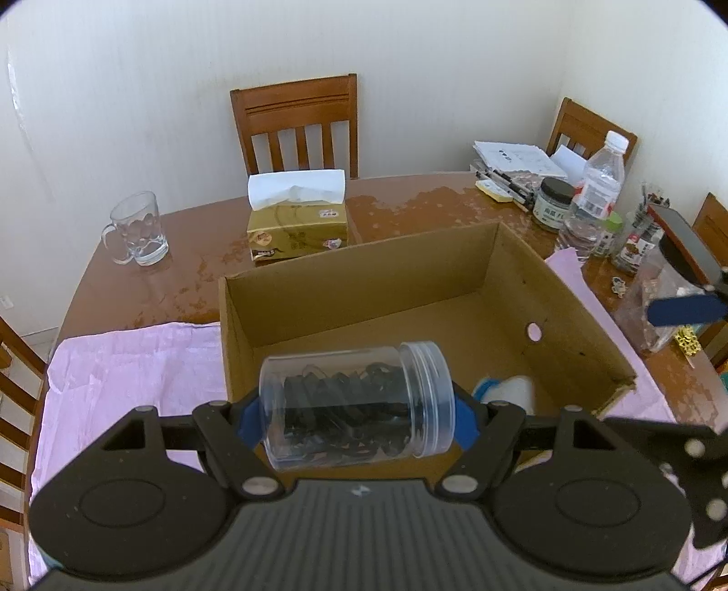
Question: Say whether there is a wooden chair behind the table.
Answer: Yes, there is a wooden chair behind the table.

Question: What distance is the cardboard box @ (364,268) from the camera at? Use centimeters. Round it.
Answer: It's roughly 32 cm from the lens.

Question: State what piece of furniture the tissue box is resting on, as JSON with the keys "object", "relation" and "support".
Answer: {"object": "tissue box", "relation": "on", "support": "table"}

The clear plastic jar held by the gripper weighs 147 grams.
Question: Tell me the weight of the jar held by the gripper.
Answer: 147 grams

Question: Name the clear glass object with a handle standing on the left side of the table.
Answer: It is a glass mug.

